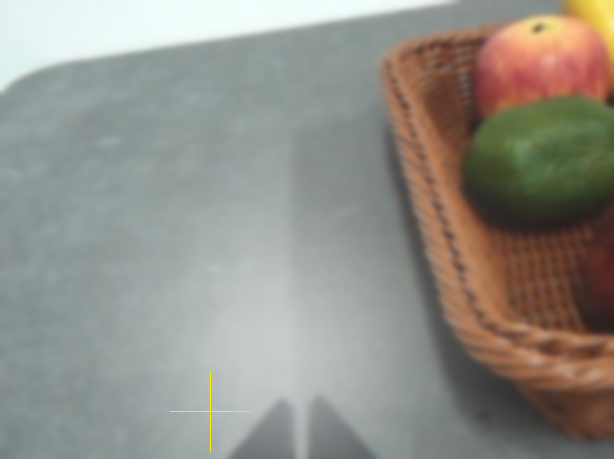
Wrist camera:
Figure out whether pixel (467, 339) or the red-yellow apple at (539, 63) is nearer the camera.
Pixel (467, 339)
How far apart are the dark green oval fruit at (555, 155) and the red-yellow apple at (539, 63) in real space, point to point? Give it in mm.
67 millimetres
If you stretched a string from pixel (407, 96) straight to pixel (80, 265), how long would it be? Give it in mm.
195 millimetres
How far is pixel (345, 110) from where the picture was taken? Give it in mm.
521 millimetres
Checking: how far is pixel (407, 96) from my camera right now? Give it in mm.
369 millimetres
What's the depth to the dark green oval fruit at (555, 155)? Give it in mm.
314 millimetres
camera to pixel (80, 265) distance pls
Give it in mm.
393 millimetres
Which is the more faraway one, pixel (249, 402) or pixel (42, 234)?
Pixel (42, 234)
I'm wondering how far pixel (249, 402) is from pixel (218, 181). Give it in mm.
196 millimetres
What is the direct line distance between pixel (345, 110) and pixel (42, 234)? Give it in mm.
223 millimetres
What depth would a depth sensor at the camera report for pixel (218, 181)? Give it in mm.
456 millimetres
